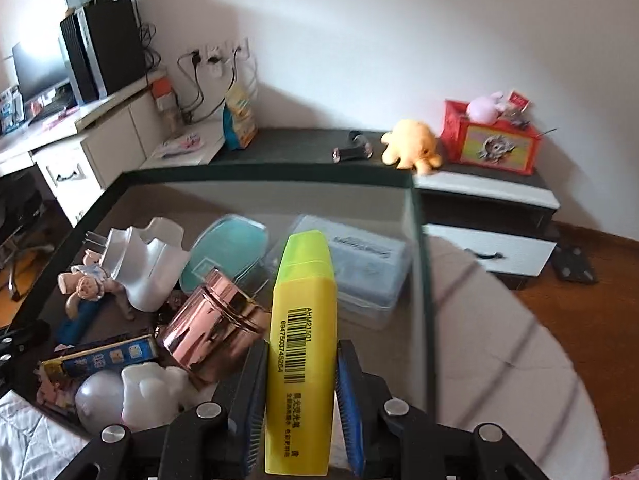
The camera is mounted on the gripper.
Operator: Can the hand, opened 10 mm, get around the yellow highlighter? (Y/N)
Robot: N
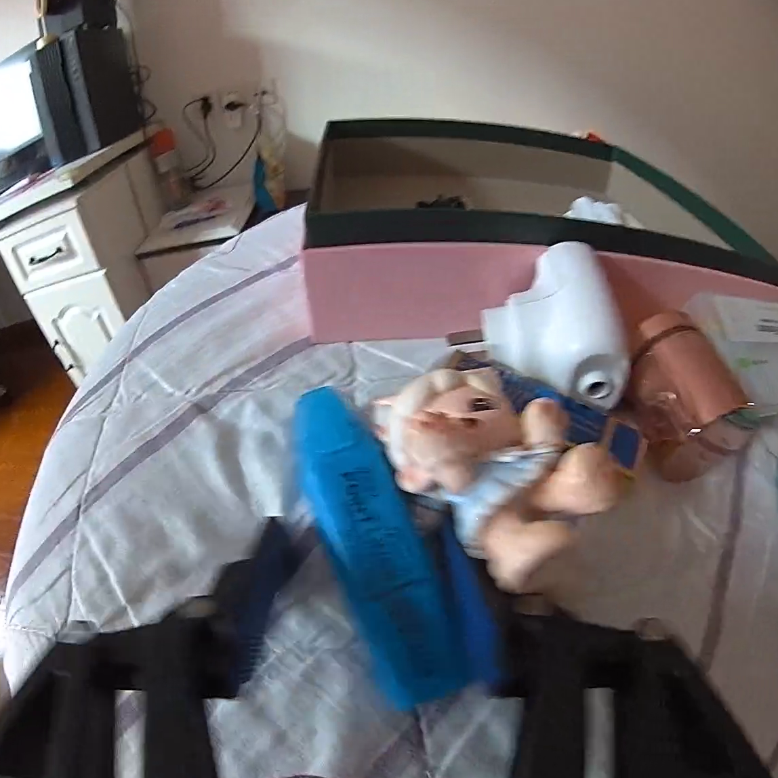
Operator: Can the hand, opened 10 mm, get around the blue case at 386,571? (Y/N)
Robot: N
